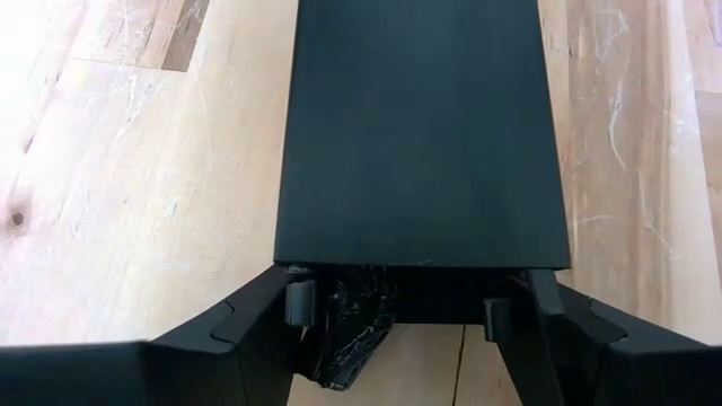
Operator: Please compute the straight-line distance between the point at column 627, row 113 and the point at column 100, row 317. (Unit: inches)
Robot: 7.1 in
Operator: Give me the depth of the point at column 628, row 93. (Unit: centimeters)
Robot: 12.5 cm
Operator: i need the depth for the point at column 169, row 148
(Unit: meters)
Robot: 0.117 m
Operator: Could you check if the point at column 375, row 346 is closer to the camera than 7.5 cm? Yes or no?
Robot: no
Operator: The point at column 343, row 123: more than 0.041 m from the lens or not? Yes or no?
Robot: yes
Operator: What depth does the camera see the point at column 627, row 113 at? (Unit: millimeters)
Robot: 123 mm
